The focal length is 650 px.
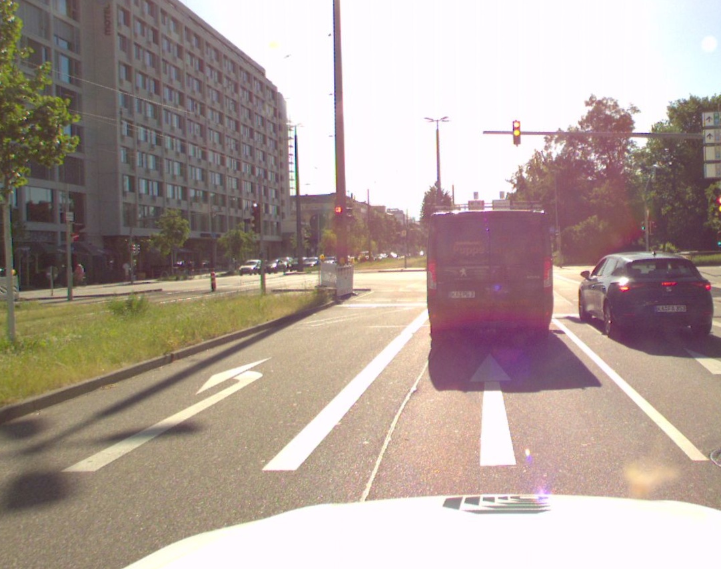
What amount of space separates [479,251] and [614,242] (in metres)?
49.2

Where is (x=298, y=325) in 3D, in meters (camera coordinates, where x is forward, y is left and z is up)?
(14.47, 1.18, -0.84)

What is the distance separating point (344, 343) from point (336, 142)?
13.9 metres

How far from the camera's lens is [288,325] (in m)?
14.5

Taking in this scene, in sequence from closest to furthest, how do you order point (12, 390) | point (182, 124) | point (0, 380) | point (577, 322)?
1. point (12, 390)
2. point (0, 380)
3. point (577, 322)
4. point (182, 124)

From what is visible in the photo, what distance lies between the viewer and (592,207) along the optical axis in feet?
192

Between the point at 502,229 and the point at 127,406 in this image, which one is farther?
the point at 502,229

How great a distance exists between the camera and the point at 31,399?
284 inches

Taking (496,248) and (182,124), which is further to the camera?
(182,124)

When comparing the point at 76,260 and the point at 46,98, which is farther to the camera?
the point at 76,260

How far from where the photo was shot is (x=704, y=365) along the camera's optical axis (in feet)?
24.8

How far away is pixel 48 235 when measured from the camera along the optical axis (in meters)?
62.8

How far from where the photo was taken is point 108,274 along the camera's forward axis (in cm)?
6046

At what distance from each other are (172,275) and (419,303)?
4967 centimetres

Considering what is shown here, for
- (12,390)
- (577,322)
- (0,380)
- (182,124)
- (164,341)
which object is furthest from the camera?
(182,124)

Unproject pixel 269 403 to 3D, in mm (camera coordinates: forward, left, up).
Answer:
(7042, 850, -1197)

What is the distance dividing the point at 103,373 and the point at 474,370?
14.9 ft

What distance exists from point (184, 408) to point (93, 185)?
2638 inches

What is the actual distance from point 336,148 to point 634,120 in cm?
5369

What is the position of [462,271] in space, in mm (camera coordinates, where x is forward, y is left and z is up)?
(10119, -1675, 209)

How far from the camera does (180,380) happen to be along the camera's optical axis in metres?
8.63

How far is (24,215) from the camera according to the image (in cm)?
5960

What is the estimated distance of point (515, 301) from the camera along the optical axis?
10003 mm
